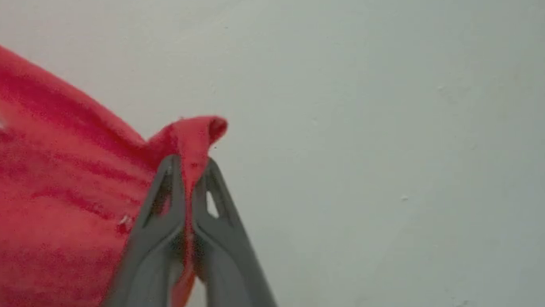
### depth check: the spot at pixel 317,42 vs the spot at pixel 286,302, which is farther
the spot at pixel 286,302

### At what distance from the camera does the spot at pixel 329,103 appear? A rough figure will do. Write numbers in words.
one hundred ninety-seven millimetres

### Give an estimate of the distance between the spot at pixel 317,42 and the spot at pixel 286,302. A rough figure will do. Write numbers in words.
one hundred forty-three millimetres

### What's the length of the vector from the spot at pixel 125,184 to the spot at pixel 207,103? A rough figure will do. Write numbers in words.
fifty-two millimetres

